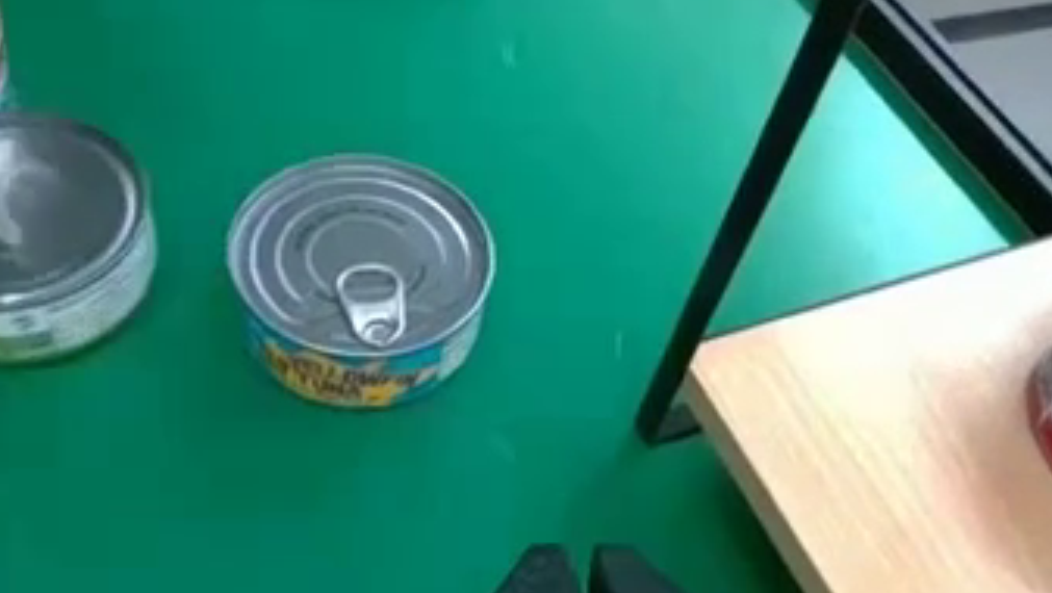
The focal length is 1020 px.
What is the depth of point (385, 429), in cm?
33.4
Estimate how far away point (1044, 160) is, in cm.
43.2
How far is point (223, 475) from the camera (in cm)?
31.6
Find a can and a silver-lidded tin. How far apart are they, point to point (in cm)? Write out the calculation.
Can: at (360, 238), depth ≈ 33.5 cm
Silver-lidded tin: at (14, 254), depth ≈ 31.3 cm
Difference across the image ≈ 10.5 cm
Depth difference = 33.5 - 31.3 = 2.2 cm
Distance = √(difference across the image² + depth difference²) = √(10.5² + 2.2²) = 10.7 cm
